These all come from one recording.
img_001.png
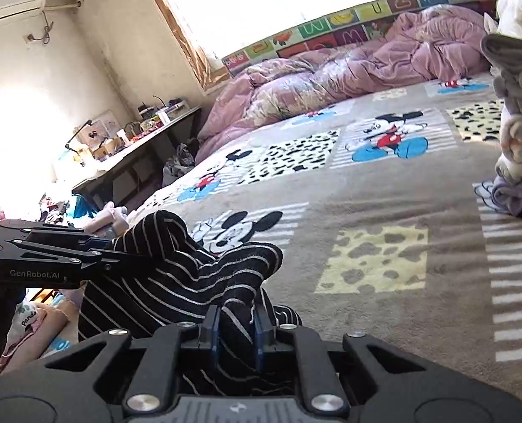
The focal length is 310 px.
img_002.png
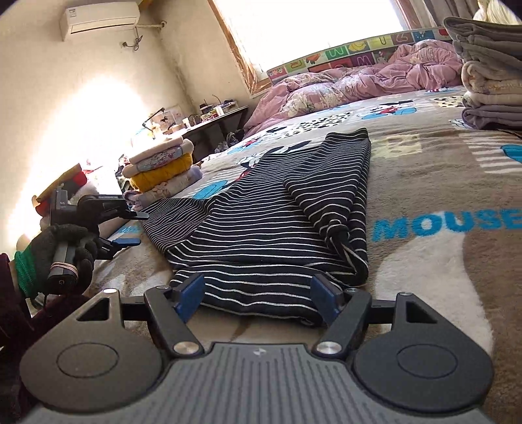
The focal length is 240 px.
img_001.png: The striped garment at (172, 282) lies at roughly 19.6 cm from the camera.
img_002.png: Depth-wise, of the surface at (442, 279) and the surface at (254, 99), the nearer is the surface at (442, 279).
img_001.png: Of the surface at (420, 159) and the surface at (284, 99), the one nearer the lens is the surface at (420, 159).
